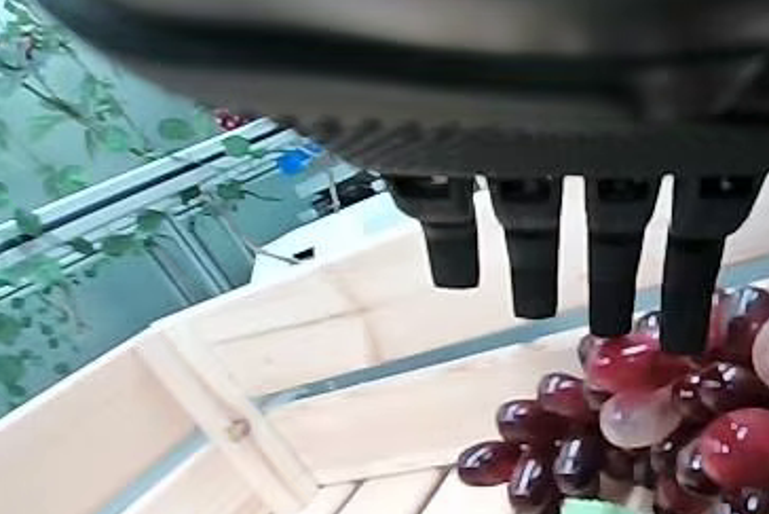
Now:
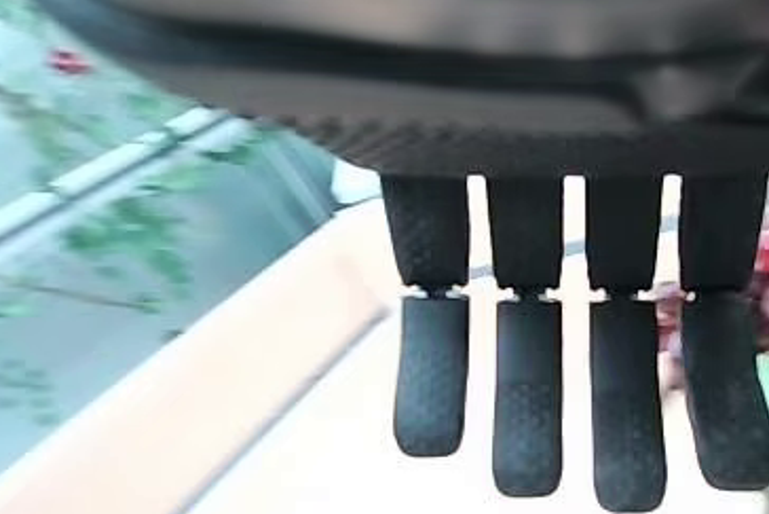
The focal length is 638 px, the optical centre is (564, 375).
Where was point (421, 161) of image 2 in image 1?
on the gripper
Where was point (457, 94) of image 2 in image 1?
on the gripper
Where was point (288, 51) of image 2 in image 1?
on the gripper
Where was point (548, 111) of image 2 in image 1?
on the gripper
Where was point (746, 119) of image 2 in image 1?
on the gripper
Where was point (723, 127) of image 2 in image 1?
on the gripper
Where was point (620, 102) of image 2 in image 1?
on the gripper
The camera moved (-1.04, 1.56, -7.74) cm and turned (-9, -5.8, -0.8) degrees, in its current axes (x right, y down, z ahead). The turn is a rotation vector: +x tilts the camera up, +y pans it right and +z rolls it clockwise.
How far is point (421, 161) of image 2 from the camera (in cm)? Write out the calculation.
Same point in image 1: it moves with the camera, so can't triangulate
Depth by eye ≈ 8.1 cm
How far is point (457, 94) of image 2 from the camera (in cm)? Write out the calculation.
Same point in image 1: it moves with the camera, so can't triangulate
Depth by eye ≈ 6.2 cm
